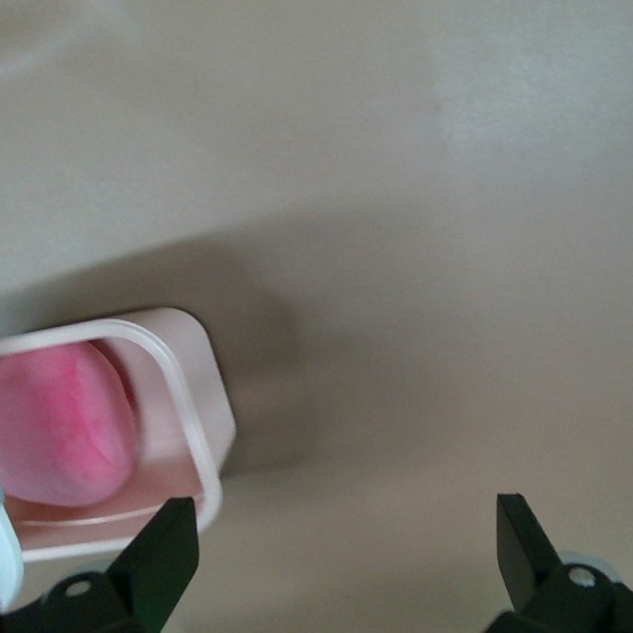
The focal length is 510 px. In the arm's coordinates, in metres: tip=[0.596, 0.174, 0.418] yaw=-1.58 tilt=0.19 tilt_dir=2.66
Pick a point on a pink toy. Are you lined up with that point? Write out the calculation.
Pink toy: pixel (53, 421)
Spot straight below the gripper: (401, 264)
Error right in the picture ≈ -0.330 m
Error up in the picture ≈ -0.129 m
Picture right, in the arm's axes = (cos(yaw), sin(yaw)) = (cos(-1.58), sin(-1.58)) = (-0.009, -1.000)
Picture up, in the arm's axes = (-sin(yaw), cos(yaw)) = (1.000, -0.009)
Move = error right × picture right + error up × picture up = -0.330 × (-0.009, -1.000) + (-0.129) × (1.000, -0.009) = (-0.126, 0.331) m
Goal = tip + move = (0.596, 0.174) + (-0.126, 0.331) = (0.470, 0.505) m
Distance to move = √((-0.126)² + 0.331²) = 0.354 m
Lined up (within 0.02 m)? 0.354 ≥ 0.02, so no
